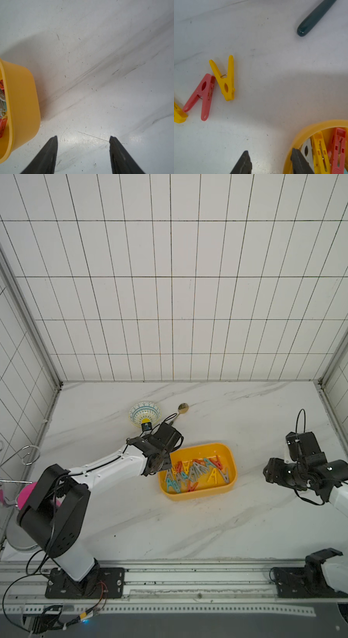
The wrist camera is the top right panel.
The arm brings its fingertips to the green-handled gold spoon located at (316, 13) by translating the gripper 7 cm right, 11 cm up and 12 cm forward.
